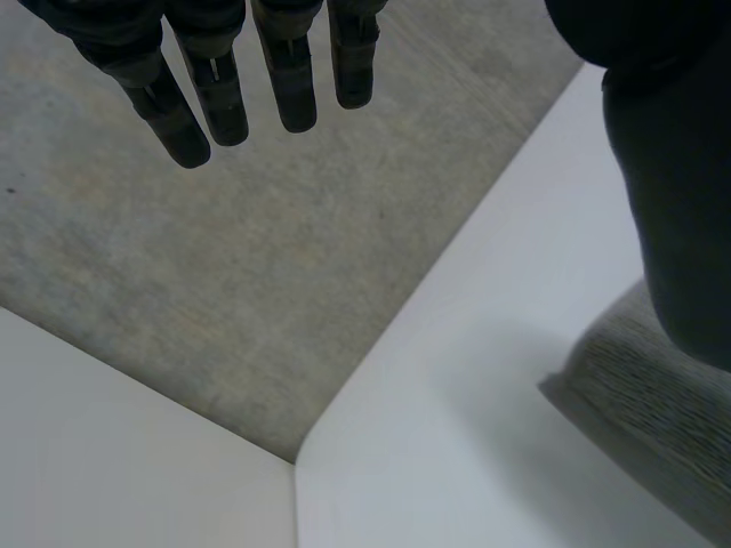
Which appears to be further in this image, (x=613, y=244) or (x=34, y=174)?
(x=34, y=174)

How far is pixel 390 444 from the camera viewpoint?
0.44 meters

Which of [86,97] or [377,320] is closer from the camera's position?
[86,97]

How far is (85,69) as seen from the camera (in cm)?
49.3

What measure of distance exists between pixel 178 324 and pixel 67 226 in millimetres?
172

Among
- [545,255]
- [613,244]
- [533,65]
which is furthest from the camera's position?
[533,65]

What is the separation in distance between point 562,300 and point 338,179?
0.32m

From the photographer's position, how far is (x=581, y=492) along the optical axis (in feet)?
0.81

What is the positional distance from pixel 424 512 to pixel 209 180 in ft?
1.41

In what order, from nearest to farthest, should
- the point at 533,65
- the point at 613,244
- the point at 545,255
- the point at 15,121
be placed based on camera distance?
the point at 613,244
the point at 545,255
the point at 15,121
the point at 533,65

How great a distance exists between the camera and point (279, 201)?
56.4 cm

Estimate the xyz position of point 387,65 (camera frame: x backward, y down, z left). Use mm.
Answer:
(-553, -263, -26)

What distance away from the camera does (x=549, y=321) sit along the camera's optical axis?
1.150 ft

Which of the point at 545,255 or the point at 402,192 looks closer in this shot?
the point at 545,255

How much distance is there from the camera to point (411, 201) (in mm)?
596

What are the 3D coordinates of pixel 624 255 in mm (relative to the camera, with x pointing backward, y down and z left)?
(-330, -17, -191)

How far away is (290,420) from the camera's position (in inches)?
24.89

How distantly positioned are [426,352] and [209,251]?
0.29 metres

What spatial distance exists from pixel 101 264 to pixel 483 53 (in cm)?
54.6

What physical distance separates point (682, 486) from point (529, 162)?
43.1cm

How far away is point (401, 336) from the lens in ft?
1.86

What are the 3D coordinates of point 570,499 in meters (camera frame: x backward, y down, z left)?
(-0.249, 0.124, -0.114)

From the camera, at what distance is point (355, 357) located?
628 millimetres
